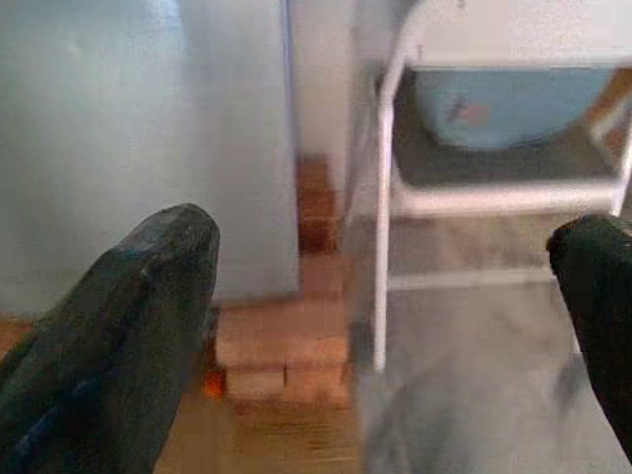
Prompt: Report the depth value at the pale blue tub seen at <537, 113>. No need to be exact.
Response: Roughly 763 mm

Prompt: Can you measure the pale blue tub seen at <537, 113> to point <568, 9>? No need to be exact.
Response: Roughly 234 mm

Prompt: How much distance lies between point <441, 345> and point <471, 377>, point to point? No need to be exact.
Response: Roughly 82 mm

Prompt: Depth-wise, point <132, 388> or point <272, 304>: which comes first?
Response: Point <132, 388>

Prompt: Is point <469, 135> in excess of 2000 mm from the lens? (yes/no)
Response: No

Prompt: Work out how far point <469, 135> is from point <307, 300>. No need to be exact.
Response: Roughly 375 mm

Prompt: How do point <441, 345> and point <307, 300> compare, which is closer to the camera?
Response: Point <307, 300>

